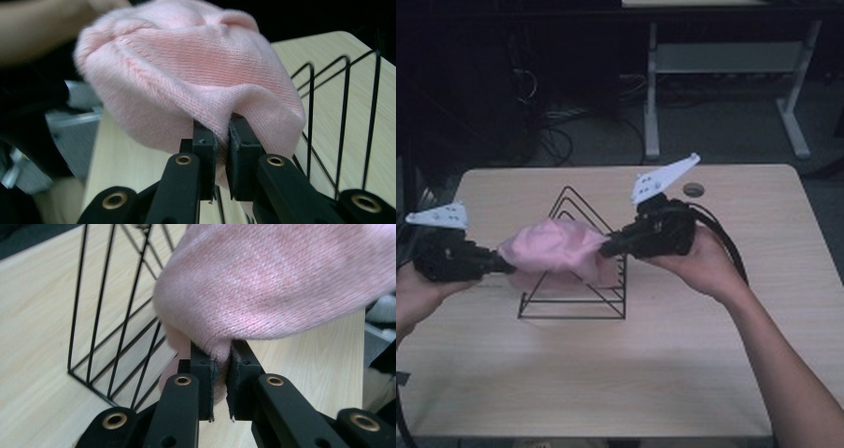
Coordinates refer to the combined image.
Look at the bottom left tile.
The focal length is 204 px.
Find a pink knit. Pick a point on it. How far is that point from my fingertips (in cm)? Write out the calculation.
Where the fingertips would meet: at (215, 349), depth: about 11.4 cm
Pink knit: at (280, 280), depth: about 9.8 cm
Forward = object depth - fingertip depth = 9.8 - 11.4 = -1.6 cm
Right of the fingertips: about 3.0 cm
Down from the fingertips: about -3.4 cm
Straight-line distance = sqrt(forward^2 + right^2 + down^2) = sqrt((-1.6)^2 + 3.0^2 + (-3.4)^2) = 4.8 cm
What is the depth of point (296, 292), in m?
0.095
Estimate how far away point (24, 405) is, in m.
0.224
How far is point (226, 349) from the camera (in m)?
0.090
